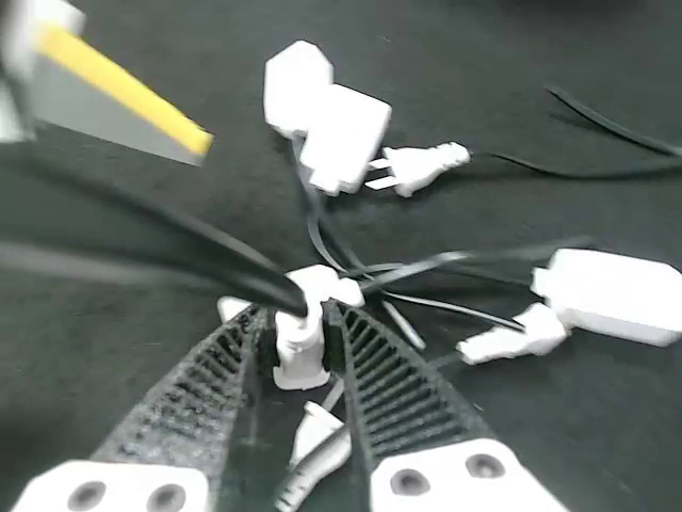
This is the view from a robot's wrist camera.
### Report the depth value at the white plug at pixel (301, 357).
It's about 4.8 inches away.

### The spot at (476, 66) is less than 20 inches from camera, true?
yes

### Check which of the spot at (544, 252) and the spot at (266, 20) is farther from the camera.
It would be the spot at (266, 20).

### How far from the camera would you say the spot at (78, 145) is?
It's roughly 10.8 inches from the lens.

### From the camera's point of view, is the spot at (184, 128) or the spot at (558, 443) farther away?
The spot at (558, 443).

